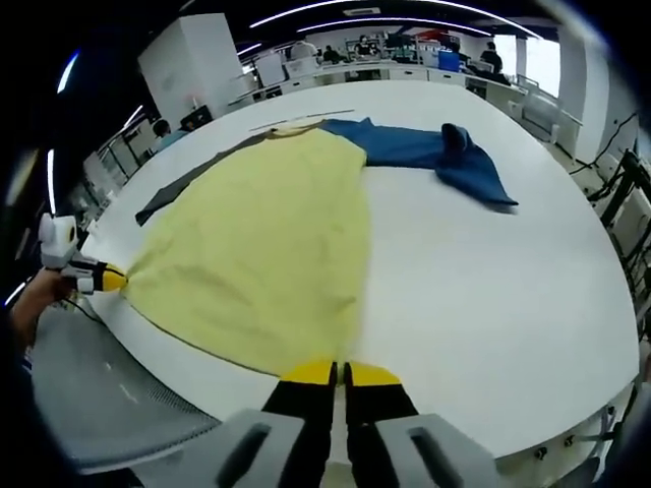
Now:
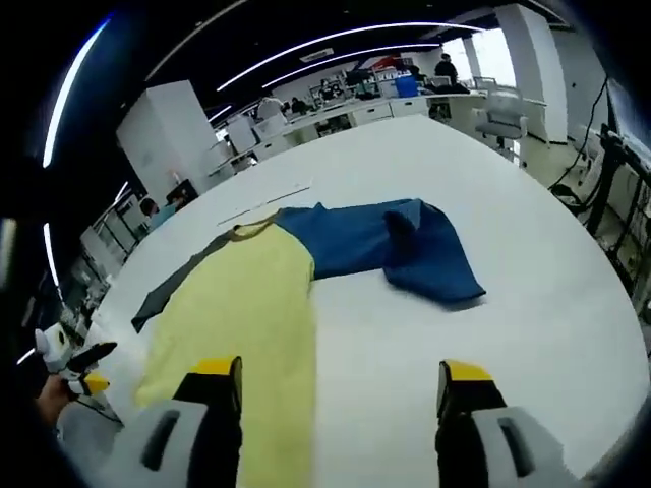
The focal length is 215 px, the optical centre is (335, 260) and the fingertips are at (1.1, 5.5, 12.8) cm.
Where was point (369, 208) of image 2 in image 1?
[417, 132]
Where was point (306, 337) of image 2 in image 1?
[359, 205]
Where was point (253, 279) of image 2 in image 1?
[297, 162]
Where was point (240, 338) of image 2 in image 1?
[277, 209]
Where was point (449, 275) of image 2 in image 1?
[488, 185]
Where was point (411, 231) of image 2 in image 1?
[461, 146]
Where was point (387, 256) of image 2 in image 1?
[438, 160]
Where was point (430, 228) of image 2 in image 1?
[473, 155]
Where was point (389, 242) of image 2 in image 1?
[440, 150]
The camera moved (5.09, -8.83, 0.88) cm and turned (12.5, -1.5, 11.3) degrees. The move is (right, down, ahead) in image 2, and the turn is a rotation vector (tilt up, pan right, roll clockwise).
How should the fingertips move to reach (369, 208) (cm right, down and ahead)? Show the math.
Match in image 1: (417, 132)
Lens distortion: too large to triangulate
Depth by eye ≈ 32.0 cm
Right of the camera ≈ 5.2 cm
Down from the camera ≈ -8.0 cm
From the fingertips = (right, down, depth) - fingertips = (5.2, -8.0, 32.0) - (1.1, 5.5, 12.8) = (4.1, -13.5, 19.2) cm
Between the fingers? no
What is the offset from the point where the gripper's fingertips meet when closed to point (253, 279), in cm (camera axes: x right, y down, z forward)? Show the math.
Match in image 1: (297, 162)
Lens distortion: too large to triangulate
Depth by eye ≈ 28.8 cm
Right of the camera ≈ -11.6 cm
Down from the camera ≈ 2.6 cm
From the fingertips = (right, down, depth) - fingertips = (-11.6, 2.6, 28.8) - (1.1, 5.5, 12.8) = (-12.7, -2.9, 16.0) cm
Between the fingers? no
